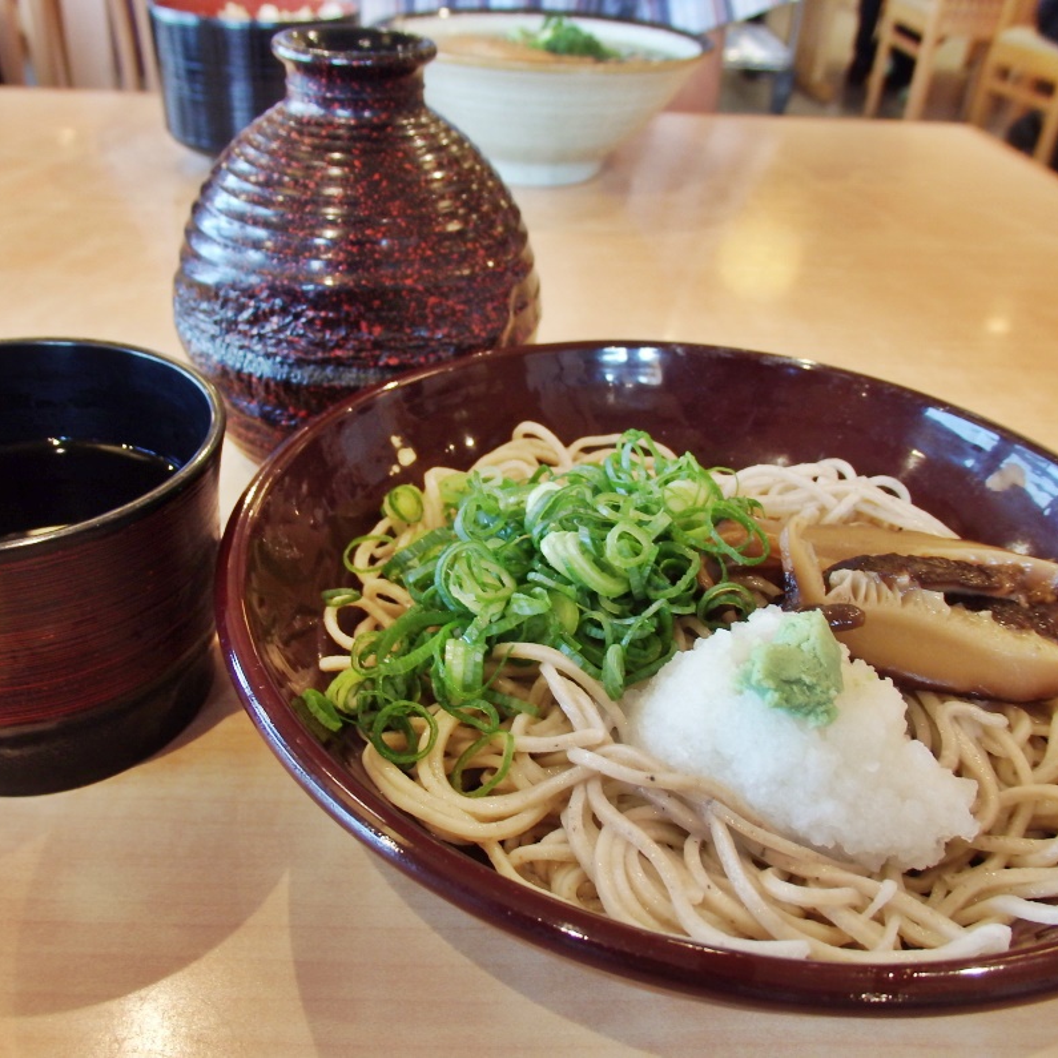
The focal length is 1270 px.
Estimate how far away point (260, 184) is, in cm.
28.6
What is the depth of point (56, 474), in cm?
25.9
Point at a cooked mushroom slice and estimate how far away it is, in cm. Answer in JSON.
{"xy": [942, 546], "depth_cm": 26.4}
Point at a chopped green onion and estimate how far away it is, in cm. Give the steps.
Location: (539, 591)
Opposite edges: (308, 705), (756, 502)
Apparent span = √((756 - 308)² + (705 - 502)²) = 492 px
True span ≈ 9.6 cm
Distance from the camera = focal length · true span / apparent span = 1270 · 9.6 / 492 = 24.8 cm
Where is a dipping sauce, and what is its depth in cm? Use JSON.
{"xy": [1, 494], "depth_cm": 25.4}
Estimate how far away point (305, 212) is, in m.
0.28
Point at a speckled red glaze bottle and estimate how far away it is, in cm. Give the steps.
Location: (348, 238)
Opposite edges: (246, 450), (433, 44)
Apparent span = √((433 - 246)² + (450 - 44)²) = 447 px
True span ≈ 10.1 cm
Distance from the camera = focal length · true span / apparent span = 1270 · 10.1 / 447 = 28.7 cm
